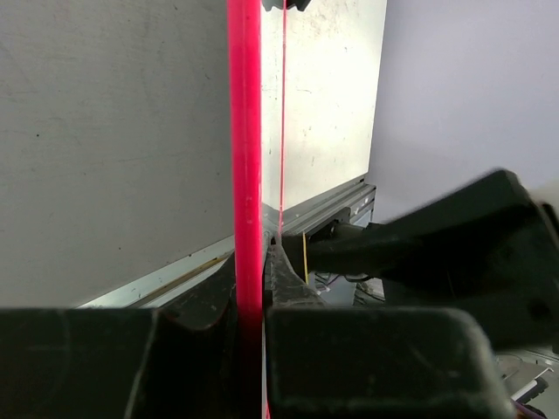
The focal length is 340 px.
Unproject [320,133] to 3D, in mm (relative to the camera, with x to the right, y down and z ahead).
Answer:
(71, -120, 517)

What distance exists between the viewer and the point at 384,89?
0.77m

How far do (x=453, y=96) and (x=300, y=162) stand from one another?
1.474 ft

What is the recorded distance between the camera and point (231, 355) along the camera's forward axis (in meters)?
0.07

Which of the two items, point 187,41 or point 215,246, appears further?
point 215,246

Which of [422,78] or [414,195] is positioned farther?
[414,195]

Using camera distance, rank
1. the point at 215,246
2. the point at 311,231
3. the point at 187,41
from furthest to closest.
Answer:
the point at 311,231 > the point at 215,246 > the point at 187,41

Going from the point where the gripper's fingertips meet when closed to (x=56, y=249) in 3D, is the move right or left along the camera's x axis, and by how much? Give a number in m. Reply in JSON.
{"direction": "left", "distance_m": 0.128}

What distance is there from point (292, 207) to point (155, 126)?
0.26 metres

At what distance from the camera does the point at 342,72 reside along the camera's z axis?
54.8 cm

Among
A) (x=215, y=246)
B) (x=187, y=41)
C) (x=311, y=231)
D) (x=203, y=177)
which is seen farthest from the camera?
(x=311, y=231)

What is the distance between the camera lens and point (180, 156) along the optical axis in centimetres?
28.3

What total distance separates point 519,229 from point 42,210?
0.815 ft

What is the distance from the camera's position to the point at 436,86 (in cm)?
72.3

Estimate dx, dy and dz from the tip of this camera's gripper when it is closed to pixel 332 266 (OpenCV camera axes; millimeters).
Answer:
(39, 13, 43)

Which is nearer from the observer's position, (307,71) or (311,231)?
(307,71)

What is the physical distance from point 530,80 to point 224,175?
0.66 metres

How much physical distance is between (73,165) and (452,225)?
0.705 feet

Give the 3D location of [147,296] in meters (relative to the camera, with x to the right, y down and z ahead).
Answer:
(-0.104, 0.069, 0.283)

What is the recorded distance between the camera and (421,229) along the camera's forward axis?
16.7 centimetres

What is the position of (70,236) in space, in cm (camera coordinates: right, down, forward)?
(-12.8, 1.5, 21.5)

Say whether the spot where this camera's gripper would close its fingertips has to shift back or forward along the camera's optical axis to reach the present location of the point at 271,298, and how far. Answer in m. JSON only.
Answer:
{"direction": "back", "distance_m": 0.064}

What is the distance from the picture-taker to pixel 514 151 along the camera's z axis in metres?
0.69

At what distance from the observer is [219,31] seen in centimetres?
29.3

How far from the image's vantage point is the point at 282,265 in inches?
4.42

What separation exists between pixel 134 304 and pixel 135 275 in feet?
0.08

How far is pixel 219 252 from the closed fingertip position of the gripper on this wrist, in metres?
0.22
